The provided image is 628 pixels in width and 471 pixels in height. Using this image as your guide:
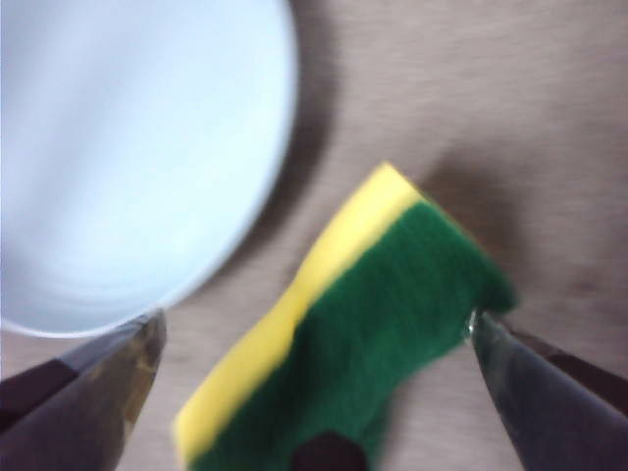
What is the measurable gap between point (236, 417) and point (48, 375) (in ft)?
0.19

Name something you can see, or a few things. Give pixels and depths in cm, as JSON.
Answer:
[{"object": "plate", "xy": [129, 147], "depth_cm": 20.1}, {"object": "cloth", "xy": [363, 335], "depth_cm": 13.3}]

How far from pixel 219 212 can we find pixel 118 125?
0.07m

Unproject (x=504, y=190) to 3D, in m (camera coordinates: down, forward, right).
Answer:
(-0.016, 0.162, 0.067)

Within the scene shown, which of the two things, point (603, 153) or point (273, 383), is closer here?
point (273, 383)

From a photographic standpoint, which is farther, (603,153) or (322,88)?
(322,88)

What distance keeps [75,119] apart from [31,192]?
0.135 ft

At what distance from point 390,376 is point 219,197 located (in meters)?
0.10

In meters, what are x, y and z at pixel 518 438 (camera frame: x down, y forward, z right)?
(0.051, 0.110, 0.049)

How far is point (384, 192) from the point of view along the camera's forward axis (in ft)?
0.45

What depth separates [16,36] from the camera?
0.22 metres

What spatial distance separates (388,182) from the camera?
14.0 cm

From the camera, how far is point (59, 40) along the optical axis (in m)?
0.21

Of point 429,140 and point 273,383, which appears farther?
point 429,140

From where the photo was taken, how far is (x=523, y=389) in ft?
0.35

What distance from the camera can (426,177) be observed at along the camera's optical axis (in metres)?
0.17

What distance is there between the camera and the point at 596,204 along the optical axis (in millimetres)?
154

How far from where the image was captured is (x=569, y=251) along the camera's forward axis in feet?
0.51
